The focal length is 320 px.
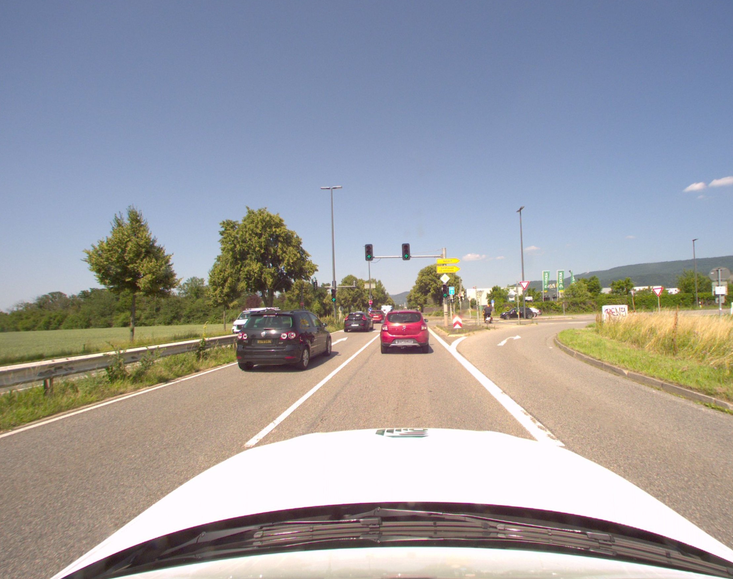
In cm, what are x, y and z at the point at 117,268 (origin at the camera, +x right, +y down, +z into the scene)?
(-1790, -145, 2545)

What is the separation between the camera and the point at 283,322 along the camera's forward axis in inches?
315

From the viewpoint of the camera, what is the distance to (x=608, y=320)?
13.4 m

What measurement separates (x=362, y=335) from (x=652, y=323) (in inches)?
548

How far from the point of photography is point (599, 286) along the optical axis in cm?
6752

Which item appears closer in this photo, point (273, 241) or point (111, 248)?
point (111, 248)

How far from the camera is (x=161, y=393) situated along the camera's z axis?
21.1ft

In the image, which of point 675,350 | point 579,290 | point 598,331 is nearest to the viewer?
point 675,350

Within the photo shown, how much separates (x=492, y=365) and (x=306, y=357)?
495 cm

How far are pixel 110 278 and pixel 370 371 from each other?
2514 cm

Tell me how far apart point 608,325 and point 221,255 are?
4595 centimetres

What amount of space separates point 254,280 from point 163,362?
38560 millimetres

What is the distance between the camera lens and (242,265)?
45.4 meters

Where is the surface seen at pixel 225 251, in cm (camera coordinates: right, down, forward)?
(-1833, -491, 4494)

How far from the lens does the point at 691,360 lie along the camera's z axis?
22.9ft

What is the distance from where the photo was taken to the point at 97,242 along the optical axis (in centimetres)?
2602

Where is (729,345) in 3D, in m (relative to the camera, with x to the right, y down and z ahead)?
(8.51, 1.28, 6.65)

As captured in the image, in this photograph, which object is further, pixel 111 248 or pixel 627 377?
pixel 111 248

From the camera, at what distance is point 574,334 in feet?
45.8

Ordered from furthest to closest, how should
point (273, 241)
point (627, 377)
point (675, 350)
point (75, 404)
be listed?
point (273, 241) > point (675, 350) > point (627, 377) > point (75, 404)

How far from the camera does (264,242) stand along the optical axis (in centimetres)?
4541

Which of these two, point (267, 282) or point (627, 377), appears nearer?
point (627, 377)

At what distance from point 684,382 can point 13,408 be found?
1074cm
